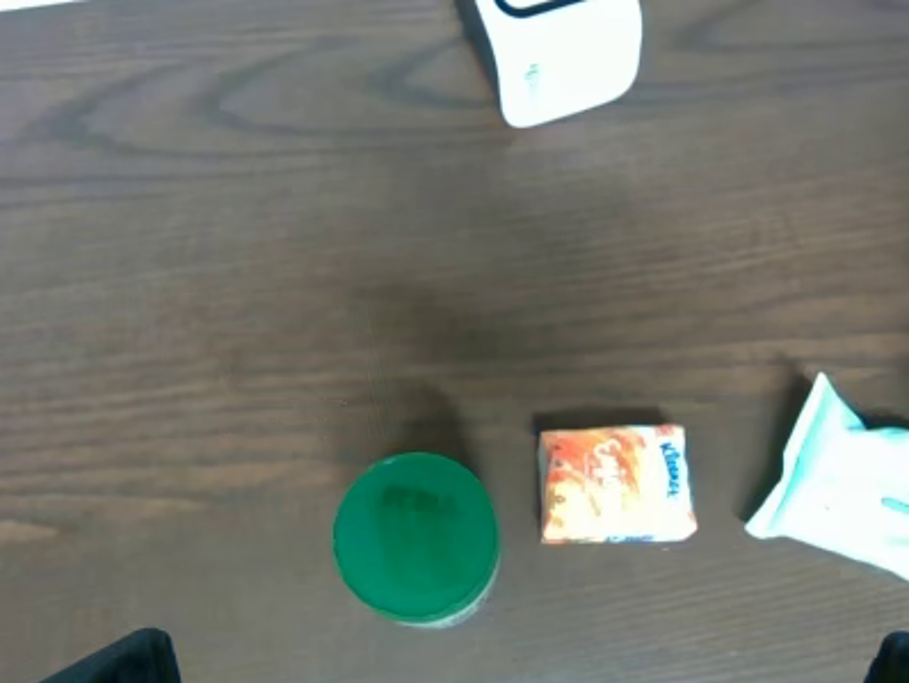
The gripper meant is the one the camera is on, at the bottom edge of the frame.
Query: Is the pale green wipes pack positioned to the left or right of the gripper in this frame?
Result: Right.
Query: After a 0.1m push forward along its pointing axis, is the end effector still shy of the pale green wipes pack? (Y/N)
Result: Y.
